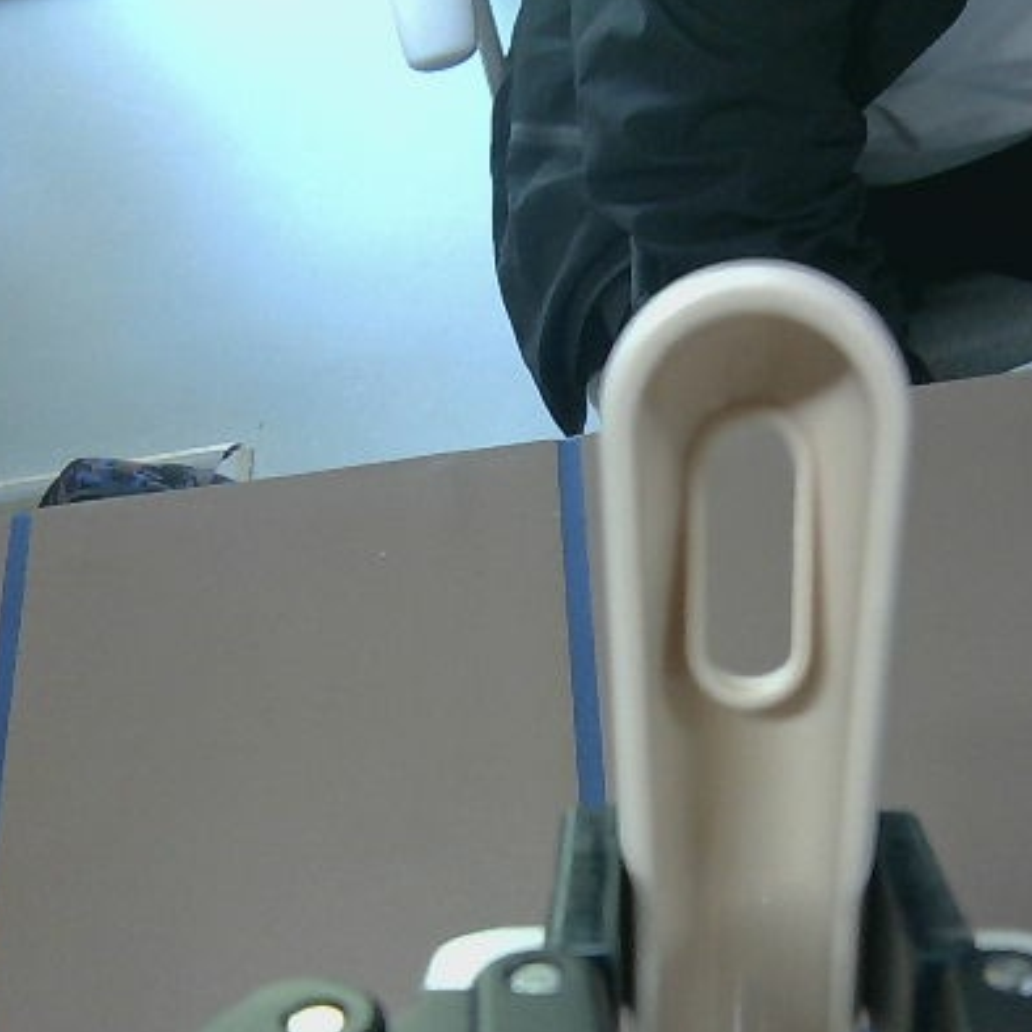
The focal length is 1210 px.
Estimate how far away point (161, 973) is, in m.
0.42
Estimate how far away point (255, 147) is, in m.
1.56
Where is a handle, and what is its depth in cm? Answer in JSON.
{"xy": [745, 768], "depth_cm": 14.5}
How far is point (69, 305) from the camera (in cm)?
150.2
